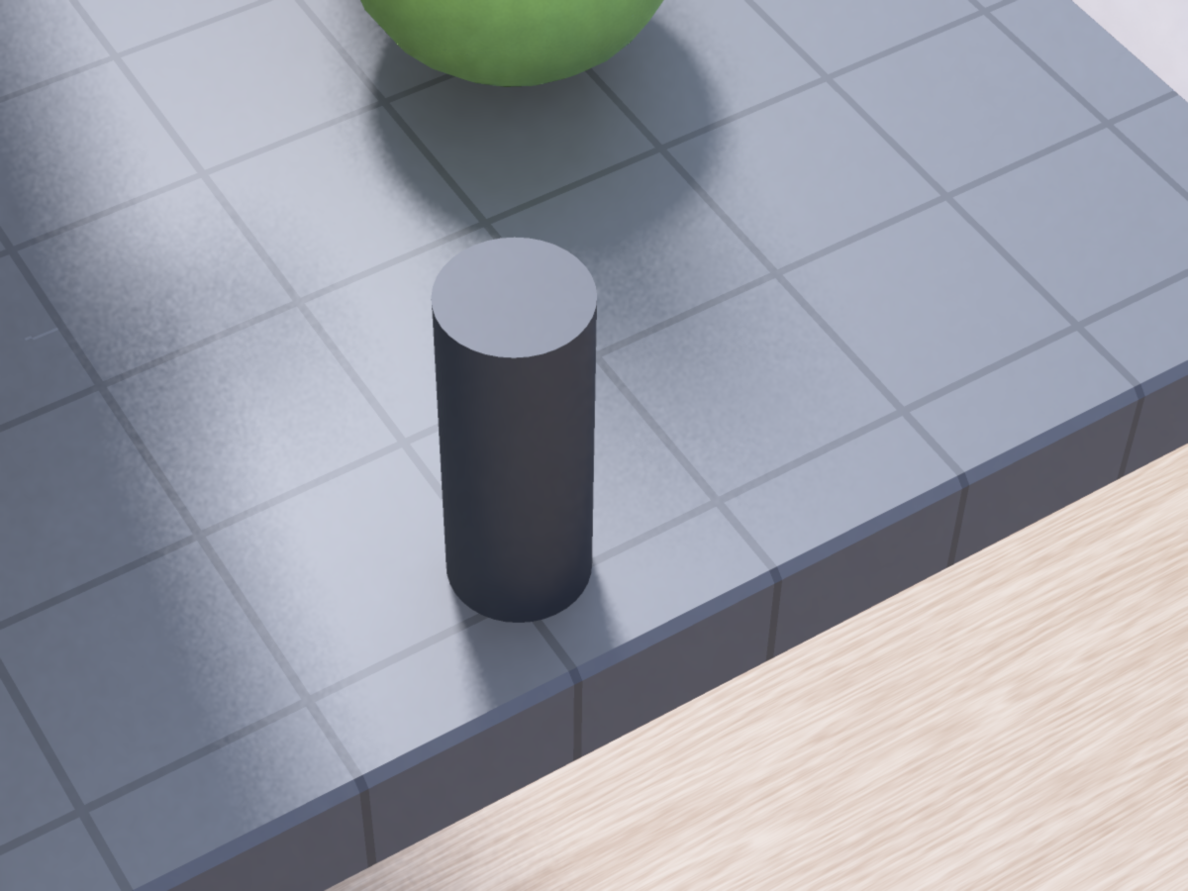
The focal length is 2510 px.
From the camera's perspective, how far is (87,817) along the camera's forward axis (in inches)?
17.49

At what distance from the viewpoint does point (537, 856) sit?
1248 millimetres

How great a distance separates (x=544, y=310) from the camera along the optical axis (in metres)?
0.42

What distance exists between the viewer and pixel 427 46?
541mm

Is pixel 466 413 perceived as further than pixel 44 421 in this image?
No

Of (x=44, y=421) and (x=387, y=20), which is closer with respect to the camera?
(x=44, y=421)

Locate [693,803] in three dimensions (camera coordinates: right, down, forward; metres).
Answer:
(0.050, 0.181, 1.269)

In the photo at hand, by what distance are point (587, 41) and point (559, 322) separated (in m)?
0.13

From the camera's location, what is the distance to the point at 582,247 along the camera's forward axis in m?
0.54

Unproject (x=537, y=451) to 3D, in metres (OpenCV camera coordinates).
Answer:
(-0.010, 0.001, 0.435)

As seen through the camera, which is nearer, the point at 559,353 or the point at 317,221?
the point at 559,353

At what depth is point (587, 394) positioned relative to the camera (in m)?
0.43

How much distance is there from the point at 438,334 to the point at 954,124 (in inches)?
7.24

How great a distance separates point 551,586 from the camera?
18.38 inches

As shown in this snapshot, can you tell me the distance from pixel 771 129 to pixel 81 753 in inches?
8.37

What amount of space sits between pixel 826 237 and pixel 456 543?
0.12 m

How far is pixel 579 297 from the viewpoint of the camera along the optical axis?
16.73 inches
